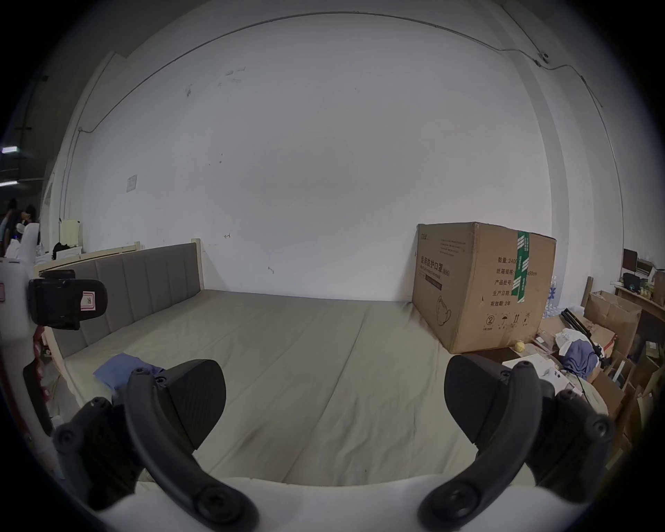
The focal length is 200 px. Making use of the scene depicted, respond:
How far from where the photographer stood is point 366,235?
1180 millimetres

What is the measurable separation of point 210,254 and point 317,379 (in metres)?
1.215

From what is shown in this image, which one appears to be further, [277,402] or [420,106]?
[420,106]

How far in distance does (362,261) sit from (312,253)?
0.316 m

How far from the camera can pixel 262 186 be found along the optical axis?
116.8 cm

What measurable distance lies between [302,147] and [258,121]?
41.9cm

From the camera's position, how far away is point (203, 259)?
128.5 cm

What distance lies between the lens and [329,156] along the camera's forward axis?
3.633ft

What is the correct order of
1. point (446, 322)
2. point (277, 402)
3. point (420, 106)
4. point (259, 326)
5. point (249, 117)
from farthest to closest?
point (249, 117)
point (420, 106)
point (259, 326)
point (446, 322)
point (277, 402)

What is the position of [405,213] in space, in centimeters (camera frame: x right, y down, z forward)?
(45.4, -32.4, 113.6)

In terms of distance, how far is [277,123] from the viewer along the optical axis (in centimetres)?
108.1

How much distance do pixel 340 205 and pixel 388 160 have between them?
42.1 cm

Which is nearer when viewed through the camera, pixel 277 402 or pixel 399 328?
pixel 277 402

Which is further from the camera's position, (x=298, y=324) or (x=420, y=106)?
(x=420, y=106)

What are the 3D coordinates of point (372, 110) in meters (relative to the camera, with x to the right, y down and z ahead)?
(0.269, -1.033, 1.022)

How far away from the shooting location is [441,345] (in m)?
0.690

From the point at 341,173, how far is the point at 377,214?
1.101 ft

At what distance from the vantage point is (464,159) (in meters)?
1.020

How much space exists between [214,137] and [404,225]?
152.6 cm

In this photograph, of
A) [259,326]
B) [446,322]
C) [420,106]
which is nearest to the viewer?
[446,322]

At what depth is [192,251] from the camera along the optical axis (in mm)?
1180

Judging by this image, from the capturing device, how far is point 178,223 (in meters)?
1.245

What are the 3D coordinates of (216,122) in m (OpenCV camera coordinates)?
(-0.896, -1.113, 1.085)
